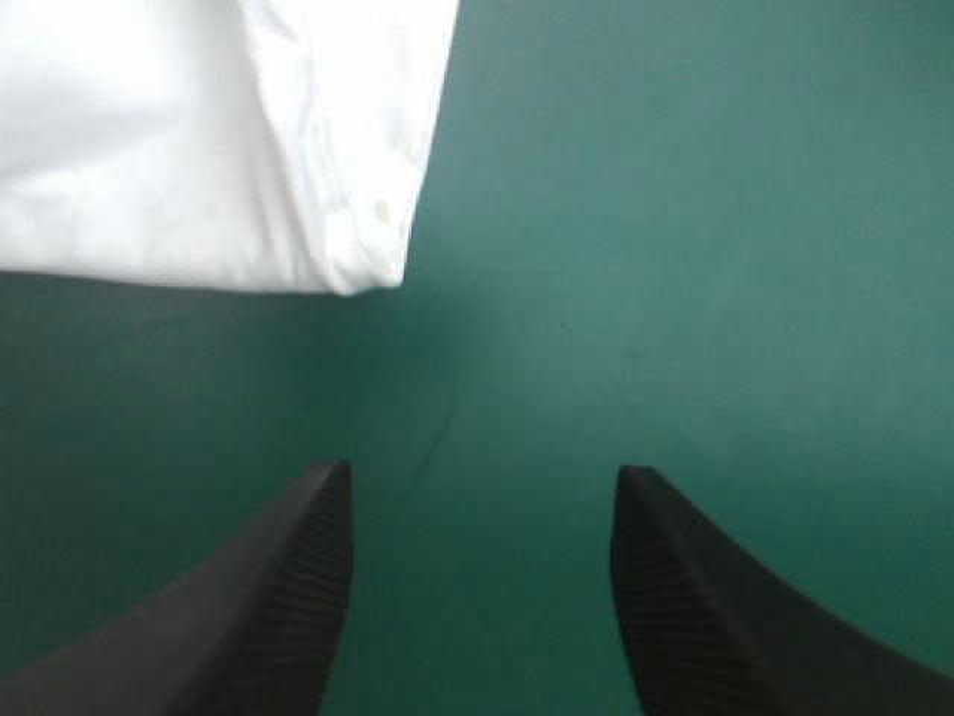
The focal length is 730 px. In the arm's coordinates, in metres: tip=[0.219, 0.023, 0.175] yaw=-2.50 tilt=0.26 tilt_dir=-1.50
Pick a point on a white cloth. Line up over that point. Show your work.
White cloth: pixel (236, 145)
Going straight down, the gripper lands at: (431, 384)
Gap right in the picture ≈ -0.053 m
Gap up in the picture ≈ 0.067 m
Picture right, in the arm's axes = (cos(yaw), sin(yaw)) = (cos(-2.50), sin(-2.50)) = (-0.801, -0.598)
Picture up, in the arm's axes = (-sin(yaw), cos(yaw)) = (0.598, -0.801)
Move = gap right × picture right + gap up × picture up = -0.053 × (-0.801, -0.598) + 0.067 × (0.598, -0.801) = (0.083, -0.022) m
Target = tip + move = (0.219, 0.023) + (0.083, -0.022) = (0.302, 0.001) m
Distance to move = √(0.083² + (-0.022)²) = 0.086 m
Already lined up (within 0.02 m)? 0.086 ≥ 0.02, so no
